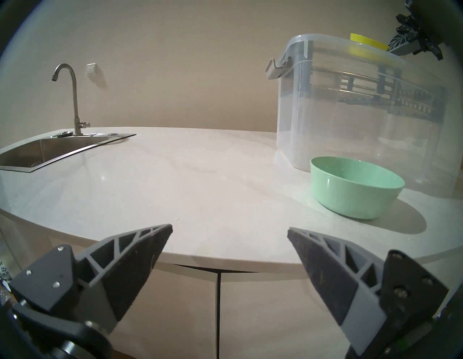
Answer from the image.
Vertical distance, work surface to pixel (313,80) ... 6.4 inches
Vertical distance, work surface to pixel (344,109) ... 4.8 inches
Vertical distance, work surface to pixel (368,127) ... 3.8 inches
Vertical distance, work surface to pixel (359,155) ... 1.7 inches
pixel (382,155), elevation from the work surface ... 2.0 inches
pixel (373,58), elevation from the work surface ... 8.4 inches
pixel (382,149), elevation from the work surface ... 2.4 inches
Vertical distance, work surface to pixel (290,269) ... 0.0 inches
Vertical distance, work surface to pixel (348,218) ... 0.0 inches
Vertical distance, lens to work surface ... 4.2 inches
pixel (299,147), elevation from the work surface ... 1.7 inches
